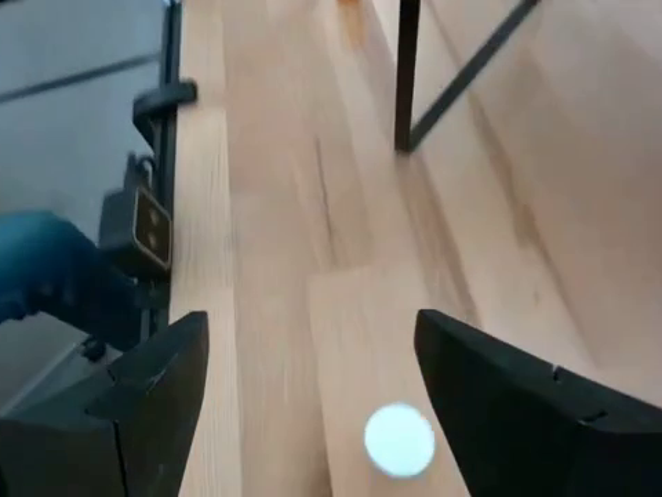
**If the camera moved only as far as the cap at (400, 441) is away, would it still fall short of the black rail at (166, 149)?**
Yes

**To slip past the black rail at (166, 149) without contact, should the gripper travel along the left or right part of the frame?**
Right

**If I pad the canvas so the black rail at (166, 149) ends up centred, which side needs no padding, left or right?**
Right

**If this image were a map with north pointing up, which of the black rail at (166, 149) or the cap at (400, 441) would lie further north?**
The black rail

